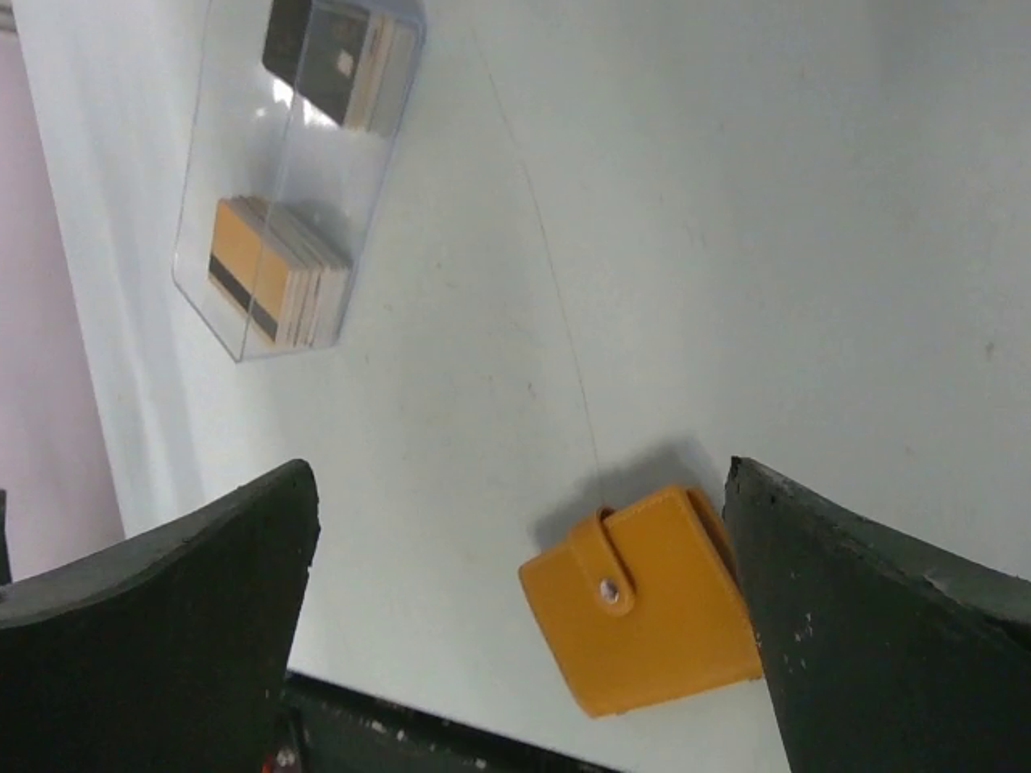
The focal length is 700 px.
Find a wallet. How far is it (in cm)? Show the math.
Pixel: (633, 591)
Edges: (608, 510), (667, 699)
Size in the image = √((667 − 608)² + (699 − 510)²) = 198 px
True size ≈ 7.9 cm
Distance = focal length × true size ÷ size in the image = 700 × 7.9 ÷ 198 = 27.9 cm
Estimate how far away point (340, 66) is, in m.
0.33
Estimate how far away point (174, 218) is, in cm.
55.6
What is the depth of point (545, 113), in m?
0.29
